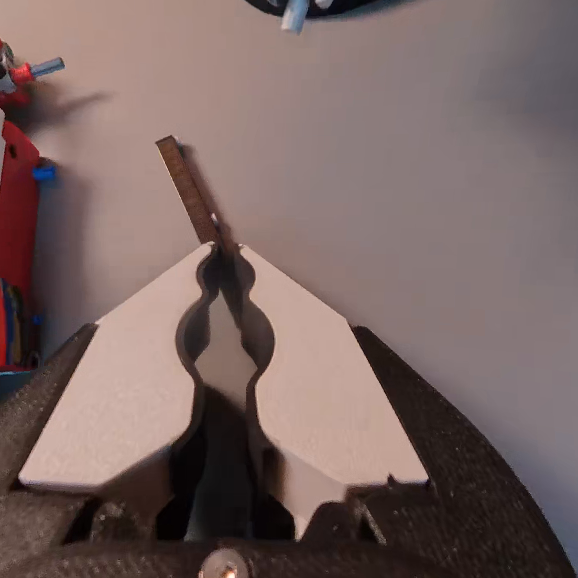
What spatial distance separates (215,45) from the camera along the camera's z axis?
0.189m

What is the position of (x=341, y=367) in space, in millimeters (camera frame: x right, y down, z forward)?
(10, 16, 87)

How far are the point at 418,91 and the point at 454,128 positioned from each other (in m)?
0.022

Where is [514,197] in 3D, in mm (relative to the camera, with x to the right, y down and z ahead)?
(79, -33, 167)

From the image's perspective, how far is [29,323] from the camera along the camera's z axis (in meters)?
0.143

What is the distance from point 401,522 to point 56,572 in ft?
0.151

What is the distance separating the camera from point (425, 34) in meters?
0.189

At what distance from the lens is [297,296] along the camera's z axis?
0.107 m

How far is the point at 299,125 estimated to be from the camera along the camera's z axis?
177 millimetres

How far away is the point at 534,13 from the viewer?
0.191 m

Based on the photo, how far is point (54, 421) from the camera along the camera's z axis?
0.223ft

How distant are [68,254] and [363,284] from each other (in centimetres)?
11.6

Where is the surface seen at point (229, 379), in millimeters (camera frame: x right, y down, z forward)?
(-22, 32, 147)

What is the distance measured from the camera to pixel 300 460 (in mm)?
68

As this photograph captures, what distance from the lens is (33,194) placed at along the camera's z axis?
0.162m
